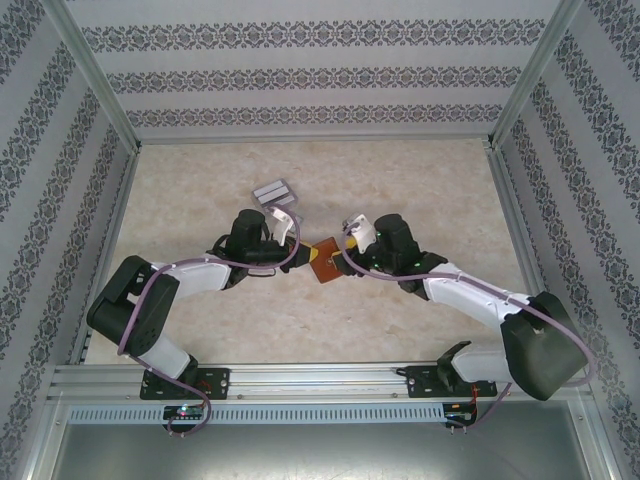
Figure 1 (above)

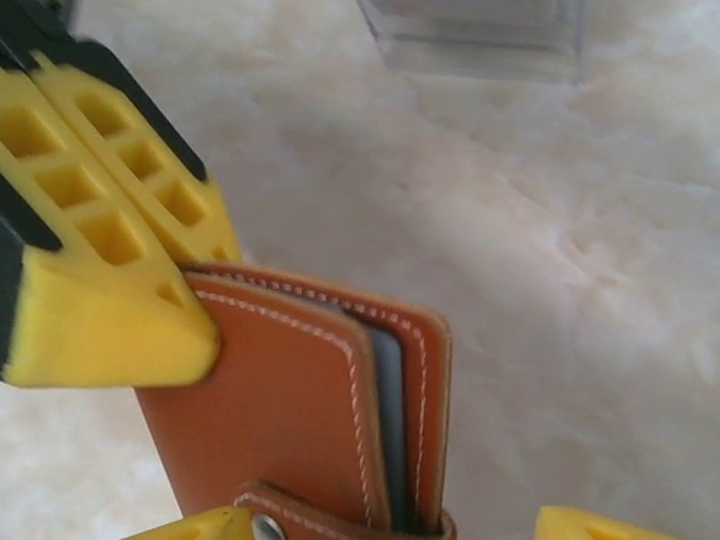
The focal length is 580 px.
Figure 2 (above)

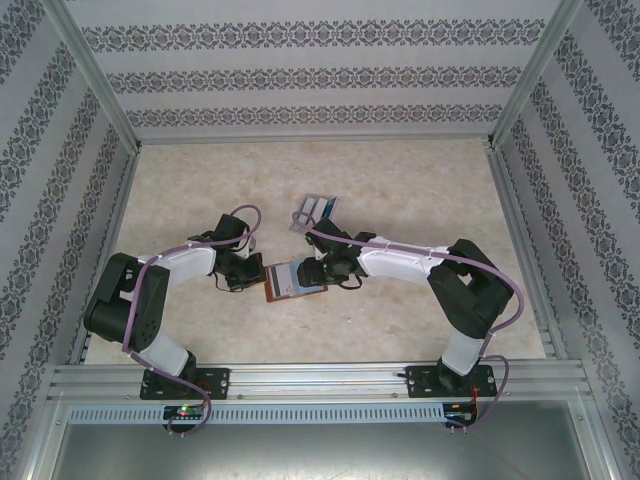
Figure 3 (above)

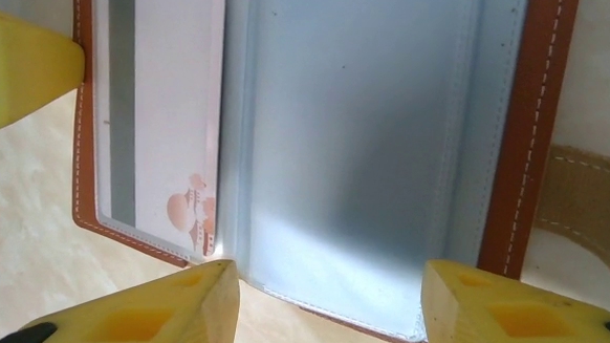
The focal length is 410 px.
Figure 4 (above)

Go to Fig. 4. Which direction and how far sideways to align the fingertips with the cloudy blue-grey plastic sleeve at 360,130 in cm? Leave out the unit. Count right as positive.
0.8
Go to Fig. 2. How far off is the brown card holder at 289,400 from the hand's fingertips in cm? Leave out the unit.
3.2
